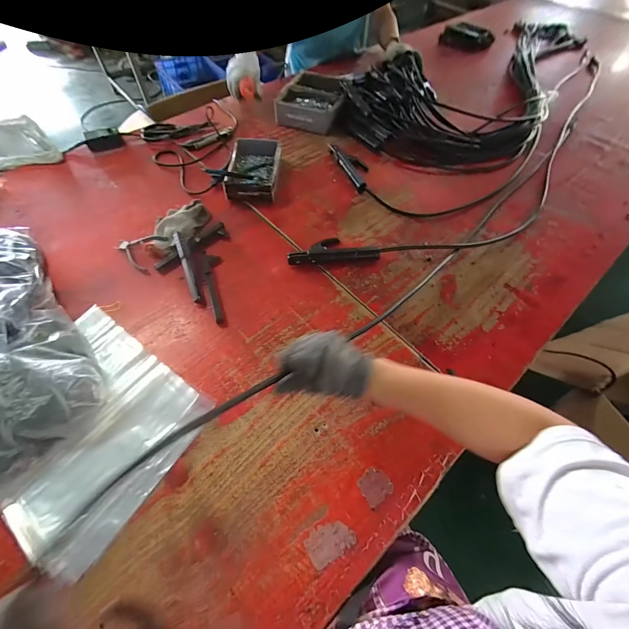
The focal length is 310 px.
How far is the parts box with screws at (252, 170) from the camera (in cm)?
82.5
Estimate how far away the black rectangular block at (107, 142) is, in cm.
91.1
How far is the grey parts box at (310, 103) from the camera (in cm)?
100.9
